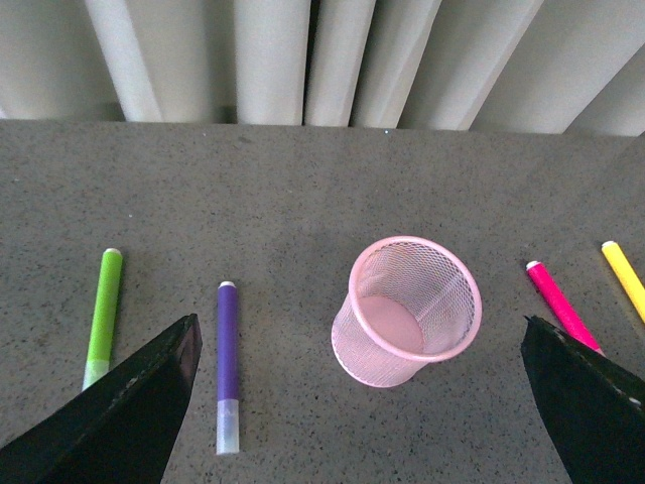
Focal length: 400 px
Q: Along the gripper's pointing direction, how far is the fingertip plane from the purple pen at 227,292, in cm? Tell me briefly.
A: 19.6 centimeters along the approach axis.
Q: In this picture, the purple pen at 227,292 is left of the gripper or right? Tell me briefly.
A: Looks like left.
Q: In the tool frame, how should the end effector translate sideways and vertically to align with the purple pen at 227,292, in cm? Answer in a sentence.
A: The gripper should go 8.8 centimeters left and 13.1 centimeters down.
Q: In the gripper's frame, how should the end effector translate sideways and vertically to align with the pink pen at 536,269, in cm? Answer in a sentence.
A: In the gripper frame, pointing the fingers straight at the pink pen at 536,269 calls for a shift of 20.7 centimeters right and 15.1 centimeters down.
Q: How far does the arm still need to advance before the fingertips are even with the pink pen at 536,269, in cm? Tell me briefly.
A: About 26.0 centimeters.
